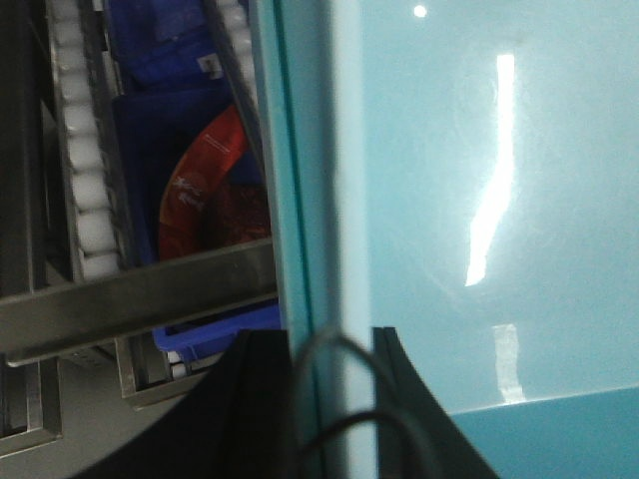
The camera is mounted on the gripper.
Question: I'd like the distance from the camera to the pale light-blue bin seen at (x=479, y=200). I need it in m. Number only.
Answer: 0.174

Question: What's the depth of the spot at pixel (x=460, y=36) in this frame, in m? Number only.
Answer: 0.161

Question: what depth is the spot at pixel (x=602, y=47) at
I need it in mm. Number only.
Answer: 180

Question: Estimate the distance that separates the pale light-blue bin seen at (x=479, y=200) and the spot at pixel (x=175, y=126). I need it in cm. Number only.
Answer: 85.4

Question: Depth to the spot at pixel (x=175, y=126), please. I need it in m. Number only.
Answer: 0.949

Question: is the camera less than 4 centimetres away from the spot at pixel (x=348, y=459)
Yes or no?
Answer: no

